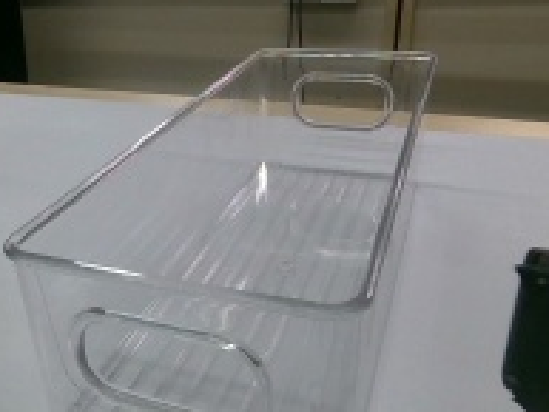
**Question:** Please compute the straight-line distance between the spot at (297, 18) and the spot at (456, 285). (Unit: centimetres) A rough figure will do.
**Answer:** 137

**Question:** whats closer to the camera the spot at (297, 18) or the spot at (533, 342)
**Answer:** spot at (533, 342)

**Question:** I want to know how far the spot at (533, 342) is from the spot at (237, 86). (Unit: centimetres) A rough figure will do.
**Answer:** 27

**Question:** Of the spot at (174, 305) and the spot at (237, 86), which is a longer way from the camera?
**Answer:** spot at (237, 86)

**Question:** Depth reading at the spot at (325, 393) in centimetres? A rough figure will do.
**Answer:** 15

**Question:** Compute the depth of the spot at (456, 285) in camera coordinates. (Unit: centimetres) A rough figure will do.
**Answer:** 28

**Question:** Not the pixel distance, the real one: how far is the spot at (325, 393) from the spot at (174, 305) in centimetres? A rough figure will do.
**Answer:** 4

